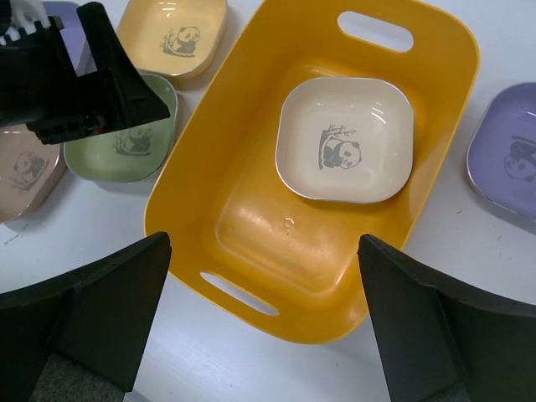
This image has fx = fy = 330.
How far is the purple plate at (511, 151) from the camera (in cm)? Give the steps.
Actual span ~ 12.1 cm
Opposite edges: (501, 92), (501, 205)
Span in pixels = 205 - 92 = 113 px
Depth = focal length * actual span / span in pixels = 330 * 12.1 / 113 = 35.3 cm
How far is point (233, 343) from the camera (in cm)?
35.9
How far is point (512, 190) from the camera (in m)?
0.353
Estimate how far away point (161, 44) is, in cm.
46.0
